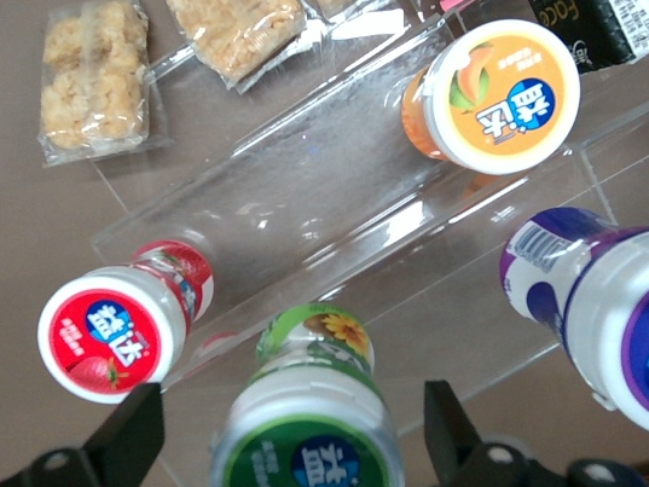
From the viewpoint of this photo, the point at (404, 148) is 33.5 cm away.
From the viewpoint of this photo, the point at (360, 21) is 31.7 cm away.
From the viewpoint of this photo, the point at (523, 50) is 16.3 cm away.
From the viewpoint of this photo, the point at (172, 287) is 20.7 cm away.
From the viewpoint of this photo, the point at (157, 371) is 19.0 cm away.
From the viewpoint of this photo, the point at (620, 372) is 12.2 cm away.
